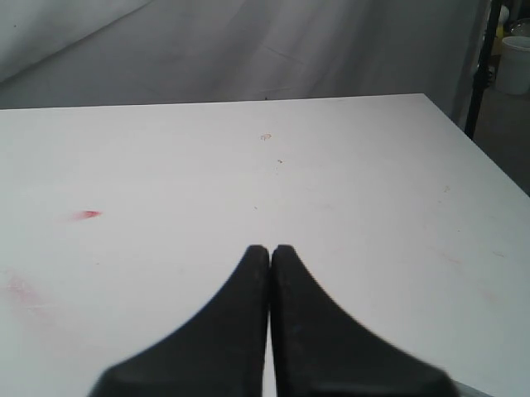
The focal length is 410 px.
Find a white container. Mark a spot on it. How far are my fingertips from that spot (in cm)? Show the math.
Where the fingertips would meet: at (269, 296), depth ≈ 12.0 cm
White container: at (514, 68), depth ≈ 243.2 cm
Ahead = object depth - fingertip depth = 243.2 - 12.0 = 231.2 cm
Right of the fingertips ≈ 147.7 cm
Down from the fingertips ≈ -70.6 cm
Straight-line distance = √(ahead² + right² + down²) = √(231.2² + 147.7² + (-70.6)²) = 283.3 cm
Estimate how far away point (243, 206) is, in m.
0.439
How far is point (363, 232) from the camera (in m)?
0.401
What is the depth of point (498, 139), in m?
2.037
